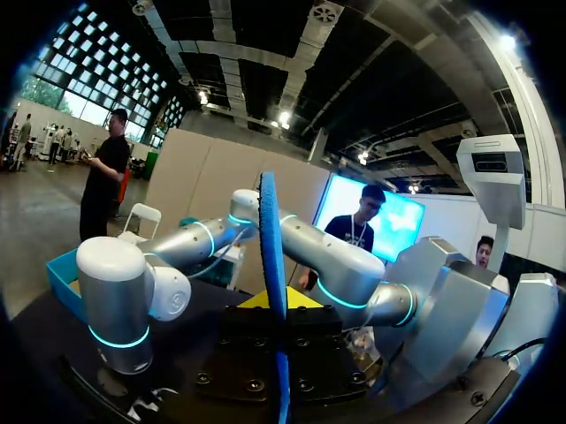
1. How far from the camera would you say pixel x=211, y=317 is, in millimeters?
723 mm
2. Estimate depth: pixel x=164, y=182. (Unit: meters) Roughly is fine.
2.14 m
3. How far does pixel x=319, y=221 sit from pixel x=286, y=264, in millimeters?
681 mm
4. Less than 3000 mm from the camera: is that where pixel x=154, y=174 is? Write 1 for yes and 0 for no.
1
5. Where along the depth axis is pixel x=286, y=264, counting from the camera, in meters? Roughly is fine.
2.23 m
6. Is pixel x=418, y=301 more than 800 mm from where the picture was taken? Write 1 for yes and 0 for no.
0
